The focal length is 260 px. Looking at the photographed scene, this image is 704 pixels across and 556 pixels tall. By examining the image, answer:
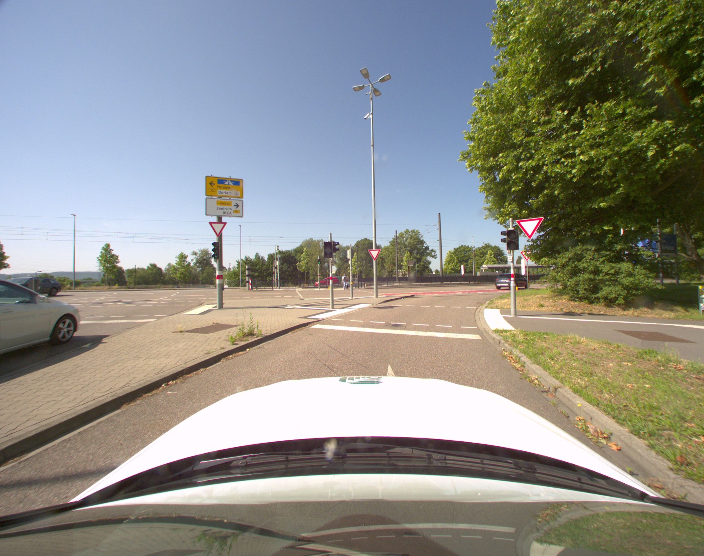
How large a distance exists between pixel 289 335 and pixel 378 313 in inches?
190

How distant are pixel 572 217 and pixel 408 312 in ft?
28.4

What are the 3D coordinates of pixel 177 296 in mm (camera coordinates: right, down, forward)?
(-13447, 1508, 19709)

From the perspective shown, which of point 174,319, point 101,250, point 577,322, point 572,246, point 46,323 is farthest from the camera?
point 101,250

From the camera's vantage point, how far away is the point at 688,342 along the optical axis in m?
5.54

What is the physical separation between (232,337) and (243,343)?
295mm

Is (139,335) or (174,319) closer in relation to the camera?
(139,335)

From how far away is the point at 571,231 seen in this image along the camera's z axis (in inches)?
499

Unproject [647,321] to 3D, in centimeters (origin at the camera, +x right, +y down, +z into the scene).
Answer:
(888, 137, 806)

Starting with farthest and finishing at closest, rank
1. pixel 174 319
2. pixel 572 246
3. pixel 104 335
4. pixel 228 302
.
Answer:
1. pixel 228 302
2. pixel 572 246
3. pixel 174 319
4. pixel 104 335

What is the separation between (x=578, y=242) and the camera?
1208 centimetres

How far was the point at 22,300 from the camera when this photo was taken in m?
5.10

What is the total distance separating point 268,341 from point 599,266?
1313 centimetres

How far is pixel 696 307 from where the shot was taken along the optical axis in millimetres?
10006

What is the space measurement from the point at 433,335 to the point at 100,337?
8.48 m

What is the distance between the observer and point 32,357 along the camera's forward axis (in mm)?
4986

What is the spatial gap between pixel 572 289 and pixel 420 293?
9972mm

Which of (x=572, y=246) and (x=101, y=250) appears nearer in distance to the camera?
(x=572, y=246)

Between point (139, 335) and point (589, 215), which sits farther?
point (589, 215)

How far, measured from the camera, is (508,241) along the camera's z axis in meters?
9.50

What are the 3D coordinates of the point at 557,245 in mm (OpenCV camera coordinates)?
(10114, -1525, 13313)

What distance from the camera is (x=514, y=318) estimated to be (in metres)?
9.02

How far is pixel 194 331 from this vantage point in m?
6.94
